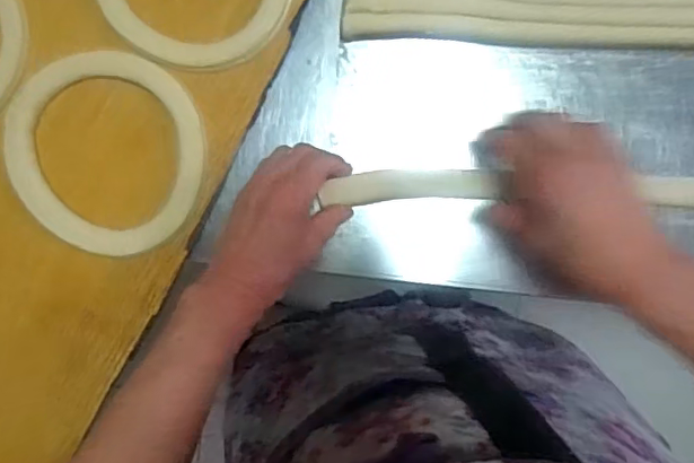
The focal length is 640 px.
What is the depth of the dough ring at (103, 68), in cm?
51.8
